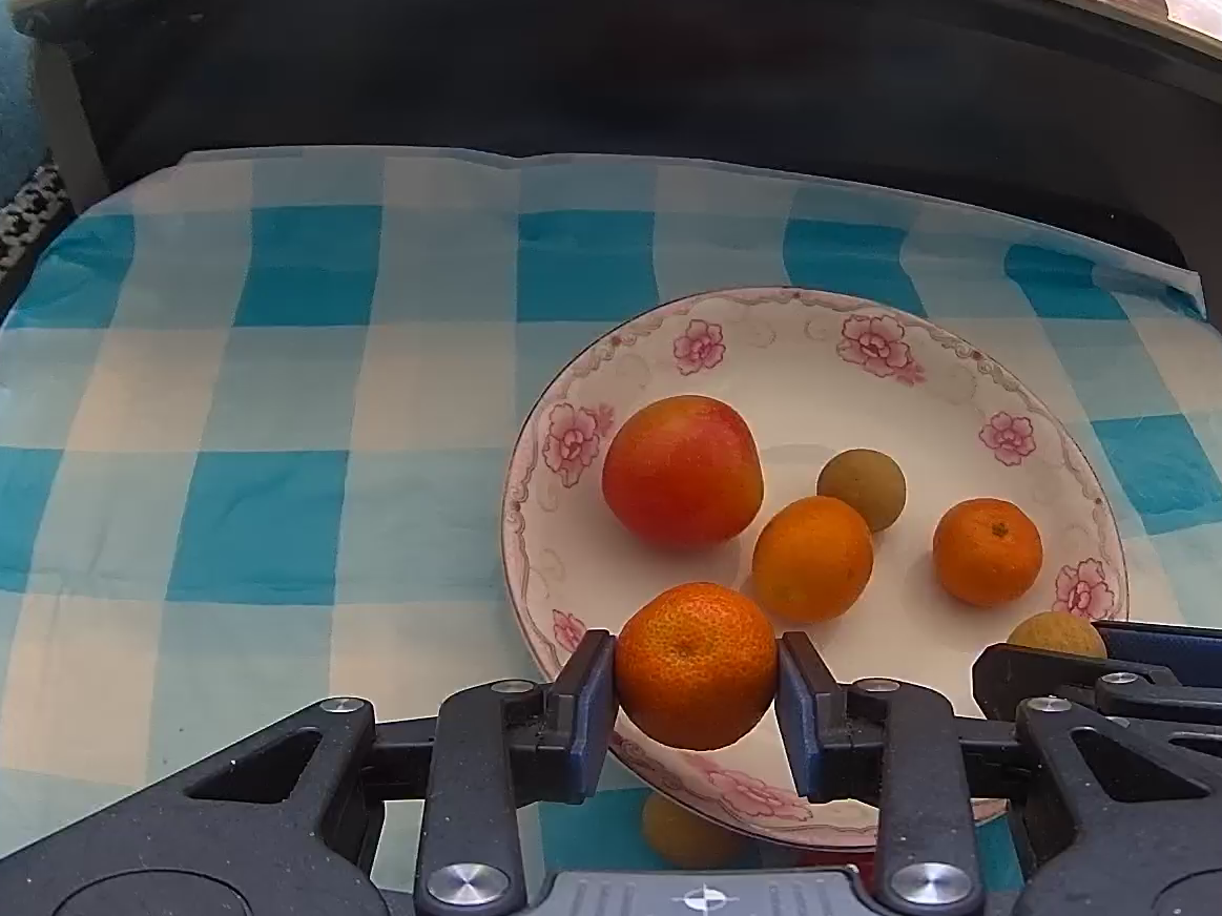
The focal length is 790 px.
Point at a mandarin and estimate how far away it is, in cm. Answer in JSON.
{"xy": [697, 665], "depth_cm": 13.6}
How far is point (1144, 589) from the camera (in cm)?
24.8
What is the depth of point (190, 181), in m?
0.250
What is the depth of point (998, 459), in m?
0.254
